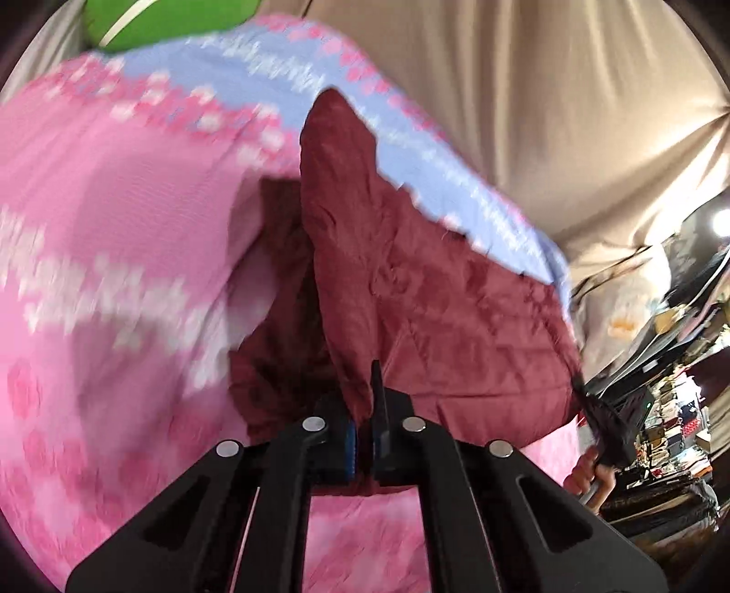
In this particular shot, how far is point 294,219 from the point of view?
24.5cm

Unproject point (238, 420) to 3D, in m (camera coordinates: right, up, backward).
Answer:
(-0.078, -0.077, -0.154)

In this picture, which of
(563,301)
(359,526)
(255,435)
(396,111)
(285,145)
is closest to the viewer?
(255,435)

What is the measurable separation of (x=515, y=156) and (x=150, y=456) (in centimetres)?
82.3

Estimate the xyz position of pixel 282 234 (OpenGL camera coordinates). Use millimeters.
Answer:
(-70, 57, -235)

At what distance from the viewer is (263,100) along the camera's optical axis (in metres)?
0.320

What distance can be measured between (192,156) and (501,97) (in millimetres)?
591

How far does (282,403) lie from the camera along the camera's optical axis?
163mm

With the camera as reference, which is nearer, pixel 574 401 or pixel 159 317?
pixel 159 317

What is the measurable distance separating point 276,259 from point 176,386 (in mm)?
127

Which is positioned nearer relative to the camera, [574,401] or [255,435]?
[255,435]

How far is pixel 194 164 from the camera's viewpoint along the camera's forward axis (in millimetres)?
226

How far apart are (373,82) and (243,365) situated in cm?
59.1

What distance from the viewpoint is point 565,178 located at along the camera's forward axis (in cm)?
55.7

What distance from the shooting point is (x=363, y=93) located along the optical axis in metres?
0.462

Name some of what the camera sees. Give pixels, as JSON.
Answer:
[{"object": "dark red quilted jacket", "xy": [438, 319]}]

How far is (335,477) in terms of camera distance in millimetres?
61

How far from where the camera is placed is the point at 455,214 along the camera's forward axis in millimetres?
518
